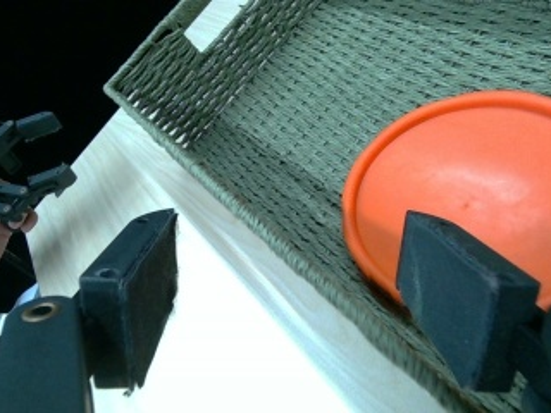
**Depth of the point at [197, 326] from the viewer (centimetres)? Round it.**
I'd estimate 31cm.

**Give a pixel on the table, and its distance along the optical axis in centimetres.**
[231, 343], 29cm

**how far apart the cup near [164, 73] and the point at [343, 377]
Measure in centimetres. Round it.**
The camera can't see the cup from here.

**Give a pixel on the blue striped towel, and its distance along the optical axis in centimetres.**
I can't tell, because I don't see any blue striped towel.

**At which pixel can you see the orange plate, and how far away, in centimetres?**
[481, 184], 23cm

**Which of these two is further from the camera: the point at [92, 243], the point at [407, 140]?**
That would be the point at [92, 243].

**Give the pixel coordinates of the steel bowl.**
I can't tell, because I don't see any steel bowl.

